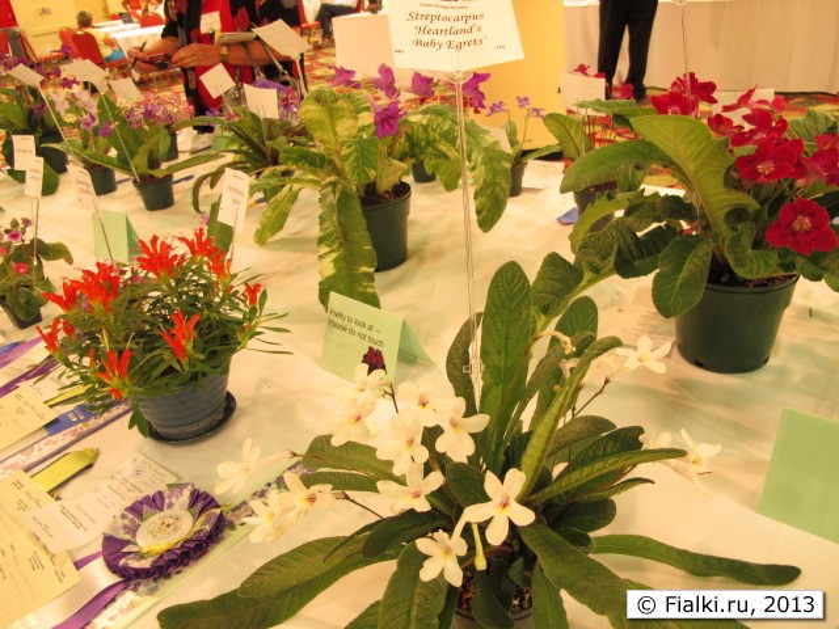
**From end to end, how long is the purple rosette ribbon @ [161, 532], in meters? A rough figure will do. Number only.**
0.11

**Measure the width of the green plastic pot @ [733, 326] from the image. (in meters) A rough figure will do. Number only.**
0.13

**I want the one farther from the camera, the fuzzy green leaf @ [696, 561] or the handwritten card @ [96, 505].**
handwritten card

